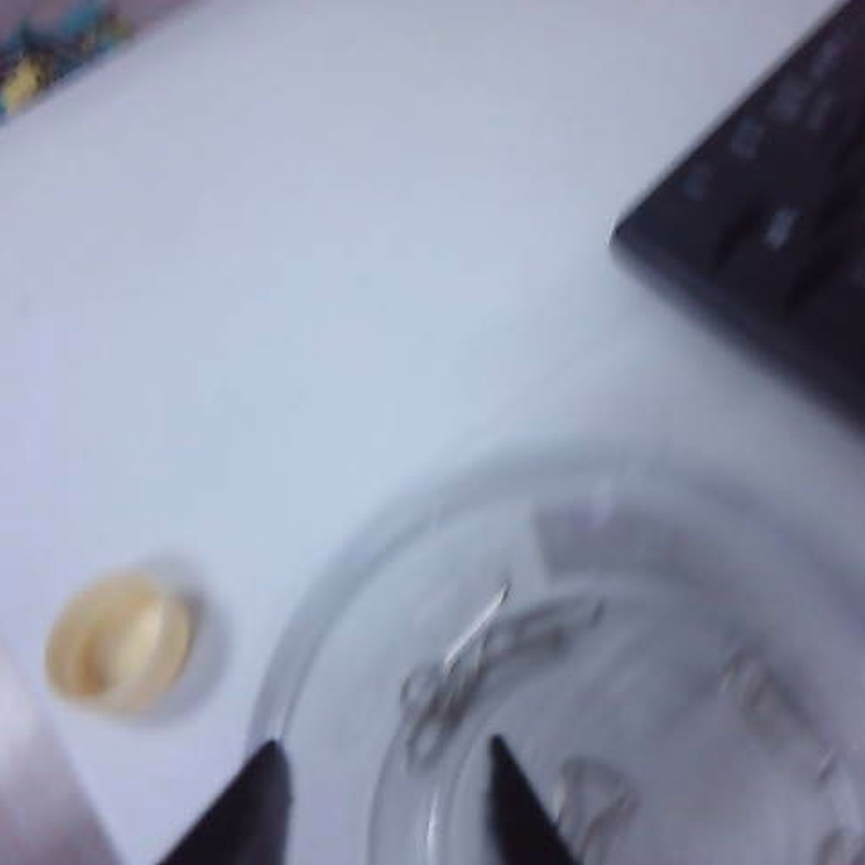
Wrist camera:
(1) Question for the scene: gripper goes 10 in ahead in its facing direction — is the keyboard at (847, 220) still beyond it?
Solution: No.
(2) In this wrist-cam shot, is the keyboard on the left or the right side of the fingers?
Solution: right
